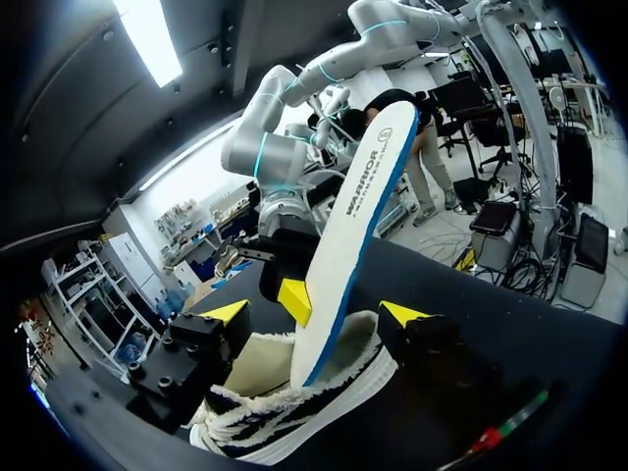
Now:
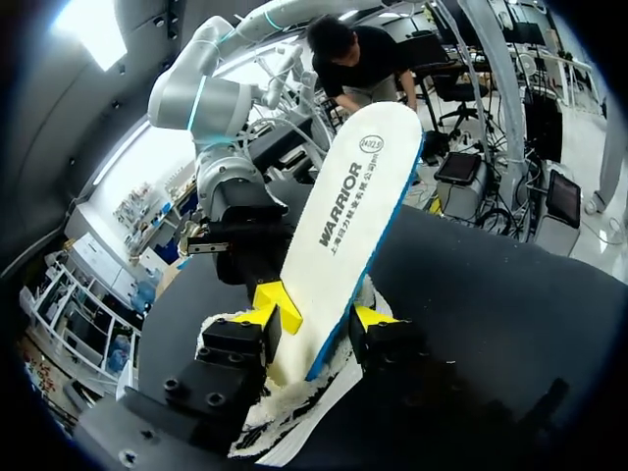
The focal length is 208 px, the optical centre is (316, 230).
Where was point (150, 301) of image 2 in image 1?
[177, 311]
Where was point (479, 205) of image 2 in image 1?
[511, 256]
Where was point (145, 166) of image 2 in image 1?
[193, 184]
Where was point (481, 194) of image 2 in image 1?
[514, 244]
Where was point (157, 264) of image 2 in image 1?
[190, 278]
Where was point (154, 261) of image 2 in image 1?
[188, 275]
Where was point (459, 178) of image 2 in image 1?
[493, 228]
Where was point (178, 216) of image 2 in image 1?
[219, 238]
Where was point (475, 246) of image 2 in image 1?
[480, 299]
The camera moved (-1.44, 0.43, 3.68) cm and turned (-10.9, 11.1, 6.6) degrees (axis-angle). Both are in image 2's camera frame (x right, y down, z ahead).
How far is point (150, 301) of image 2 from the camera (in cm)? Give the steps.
Same point in image 1: (177, 311)
Lens distortion: too large to triangulate
Estimated depth ~ 256.1 cm
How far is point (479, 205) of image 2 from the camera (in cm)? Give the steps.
Same point in image 1: (511, 256)
Lens distortion: too large to triangulate
Estimated depth ~ 75.5 cm
